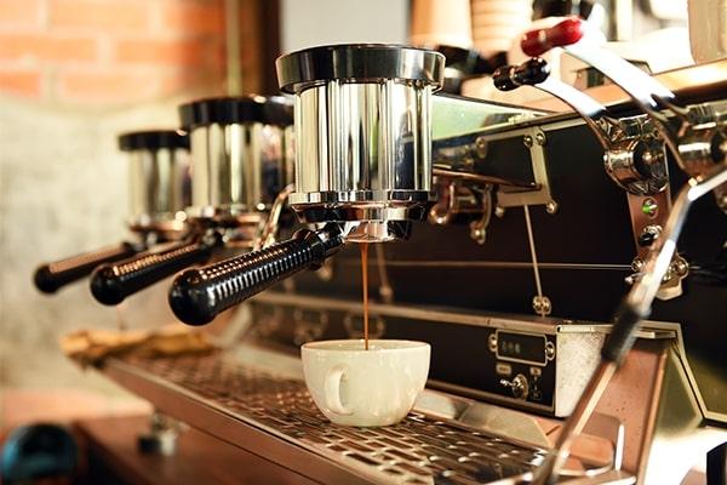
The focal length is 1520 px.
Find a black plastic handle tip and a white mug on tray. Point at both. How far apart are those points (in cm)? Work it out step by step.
Black plastic handle tip: pixel (246, 275), depth ~ 99.2 cm
White mug on tray: pixel (365, 378), depth ~ 106.5 cm
Offset across the image ~ 10.7 cm
Depth offset = 106.5 - 99.2 = 7.3 cm
Straight-line distance = sqrt(offset across the image**2 + depth offset**2) = sqrt(10.7**2 + 7.3**2) = 13.0 cm
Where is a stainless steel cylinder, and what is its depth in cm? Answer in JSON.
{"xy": [361, 132], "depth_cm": 103.1}
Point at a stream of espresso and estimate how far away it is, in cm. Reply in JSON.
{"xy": [365, 290], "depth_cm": 111.7}
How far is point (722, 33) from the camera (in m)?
1.035
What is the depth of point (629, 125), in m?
1.027
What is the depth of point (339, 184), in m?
1.033
